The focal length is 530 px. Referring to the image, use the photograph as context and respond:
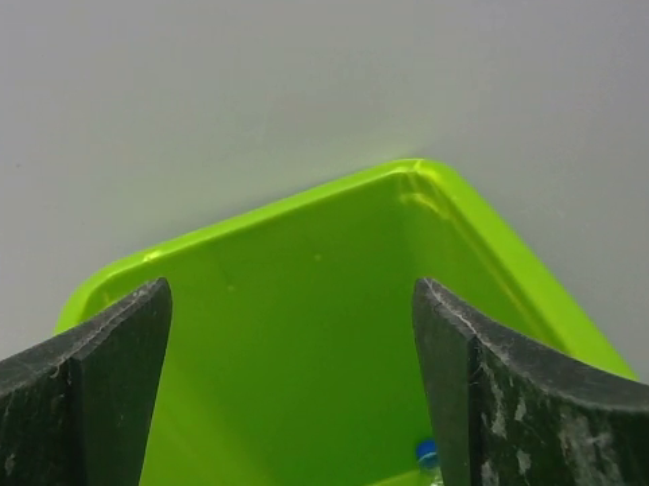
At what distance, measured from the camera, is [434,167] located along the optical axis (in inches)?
15.01

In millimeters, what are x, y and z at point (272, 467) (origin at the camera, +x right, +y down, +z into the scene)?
(-52, 224, 532)

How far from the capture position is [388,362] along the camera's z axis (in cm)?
48.5

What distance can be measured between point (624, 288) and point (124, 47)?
1.558 ft

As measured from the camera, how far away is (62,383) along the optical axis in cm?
8.5

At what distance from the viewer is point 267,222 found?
1.293 feet

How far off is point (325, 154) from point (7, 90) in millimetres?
226

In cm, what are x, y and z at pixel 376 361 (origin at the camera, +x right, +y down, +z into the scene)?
(4.6, 10.6, 48.1)

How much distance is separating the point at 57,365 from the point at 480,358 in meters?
0.071

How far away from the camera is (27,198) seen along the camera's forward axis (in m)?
0.395

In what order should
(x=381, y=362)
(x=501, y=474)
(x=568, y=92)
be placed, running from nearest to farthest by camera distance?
(x=501, y=474) → (x=568, y=92) → (x=381, y=362)

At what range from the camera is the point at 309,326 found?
44.8cm

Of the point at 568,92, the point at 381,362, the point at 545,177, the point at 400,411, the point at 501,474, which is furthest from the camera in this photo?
the point at 400,411

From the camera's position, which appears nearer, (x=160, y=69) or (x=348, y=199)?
(x=160, y=69)

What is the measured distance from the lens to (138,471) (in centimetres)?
12.1

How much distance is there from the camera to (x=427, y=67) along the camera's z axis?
1.193ft

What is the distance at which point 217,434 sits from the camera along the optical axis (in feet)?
1.576

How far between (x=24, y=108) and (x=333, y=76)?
0.710ft

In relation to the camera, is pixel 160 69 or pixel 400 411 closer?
pixel 160 69

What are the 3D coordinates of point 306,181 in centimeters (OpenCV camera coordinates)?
(-1.4, -4.8, 40.7)

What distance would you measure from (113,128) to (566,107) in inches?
12.94

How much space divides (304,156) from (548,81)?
0.183 metres

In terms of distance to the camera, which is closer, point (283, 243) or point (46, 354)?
point (46, 354)
